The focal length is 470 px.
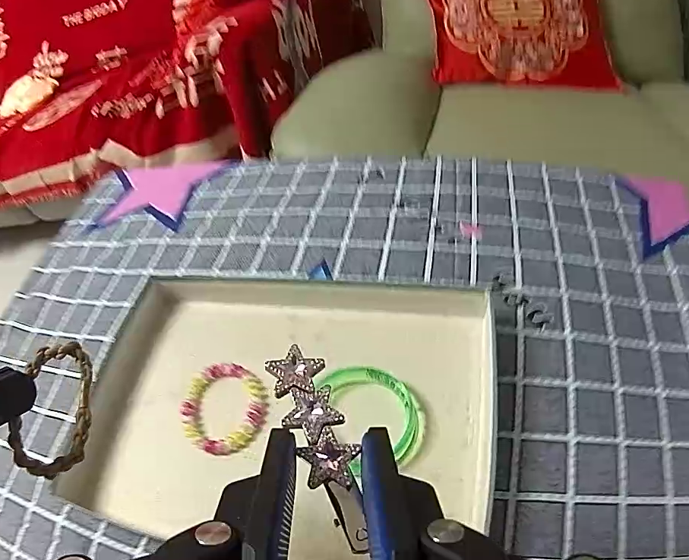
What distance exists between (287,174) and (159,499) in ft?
1.22

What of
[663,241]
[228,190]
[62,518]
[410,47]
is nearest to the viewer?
[62,518]

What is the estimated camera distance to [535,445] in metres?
0.28

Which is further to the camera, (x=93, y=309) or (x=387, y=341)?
(x=93, y=309)

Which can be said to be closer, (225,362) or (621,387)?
(621,387)

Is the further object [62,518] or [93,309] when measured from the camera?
[93,309]

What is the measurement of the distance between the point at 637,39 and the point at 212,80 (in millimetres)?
952

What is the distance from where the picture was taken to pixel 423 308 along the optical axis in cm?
35.0

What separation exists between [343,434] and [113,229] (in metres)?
0.39

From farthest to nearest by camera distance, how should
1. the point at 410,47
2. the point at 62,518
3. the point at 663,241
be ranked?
the point at 410,47 > the point at 663,241 > the point at 62,518

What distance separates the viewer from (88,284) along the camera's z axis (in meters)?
0.45

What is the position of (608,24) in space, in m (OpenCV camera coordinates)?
(0.589, -0.586, 0.810)

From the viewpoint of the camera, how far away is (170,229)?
0.49m

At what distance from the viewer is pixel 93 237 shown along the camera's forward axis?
1.662ft

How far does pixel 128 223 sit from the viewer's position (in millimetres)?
511

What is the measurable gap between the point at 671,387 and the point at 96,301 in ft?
1.72

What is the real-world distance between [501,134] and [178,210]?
526 millimetres

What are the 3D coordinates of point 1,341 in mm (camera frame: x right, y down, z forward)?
(-376, 58, 410)

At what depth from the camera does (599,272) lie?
36.7cm

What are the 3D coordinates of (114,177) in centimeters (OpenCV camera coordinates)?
(-32.6, -15.4, 60.1)

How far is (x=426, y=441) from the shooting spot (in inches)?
11.32

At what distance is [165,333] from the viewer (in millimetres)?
383

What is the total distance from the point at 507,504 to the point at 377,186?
0.33 m
